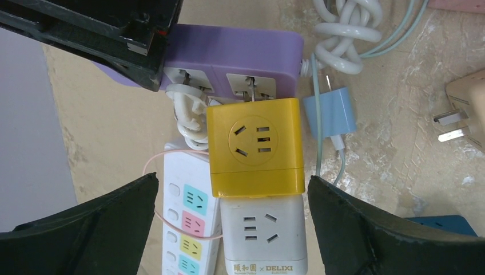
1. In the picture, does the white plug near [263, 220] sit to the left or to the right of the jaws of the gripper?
right
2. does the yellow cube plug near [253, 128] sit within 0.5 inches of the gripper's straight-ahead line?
No.
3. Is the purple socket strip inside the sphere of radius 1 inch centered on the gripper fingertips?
No.
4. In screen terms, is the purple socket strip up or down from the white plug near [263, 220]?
up
